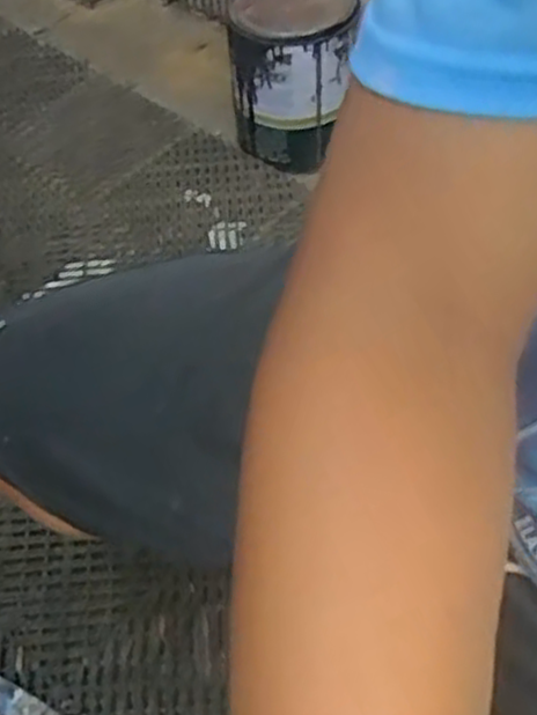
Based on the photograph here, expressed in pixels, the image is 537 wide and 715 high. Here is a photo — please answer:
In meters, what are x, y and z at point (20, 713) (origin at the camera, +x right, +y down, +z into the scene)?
(-0.206, 0.289, 0.750)

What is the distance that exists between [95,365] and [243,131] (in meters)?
0.647

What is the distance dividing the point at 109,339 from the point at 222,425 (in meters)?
0.085

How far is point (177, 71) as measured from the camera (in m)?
1.240

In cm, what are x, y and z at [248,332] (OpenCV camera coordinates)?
(-1.2, -1.6, 51.9)

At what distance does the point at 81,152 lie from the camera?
1121mm

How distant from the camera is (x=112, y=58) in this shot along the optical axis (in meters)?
1.264

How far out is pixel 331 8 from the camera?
0.991m

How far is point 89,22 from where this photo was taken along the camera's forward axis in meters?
1.326

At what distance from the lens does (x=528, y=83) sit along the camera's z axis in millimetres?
228

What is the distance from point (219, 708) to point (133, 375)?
0.379 meters

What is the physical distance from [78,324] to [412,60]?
0.334 m

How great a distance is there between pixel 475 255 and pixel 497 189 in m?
0.020

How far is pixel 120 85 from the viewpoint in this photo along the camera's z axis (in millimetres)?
1232

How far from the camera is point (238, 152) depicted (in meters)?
1.129

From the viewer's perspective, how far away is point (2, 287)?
1.010 metres

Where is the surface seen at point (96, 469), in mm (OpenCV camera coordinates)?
(-104, 65, 529)
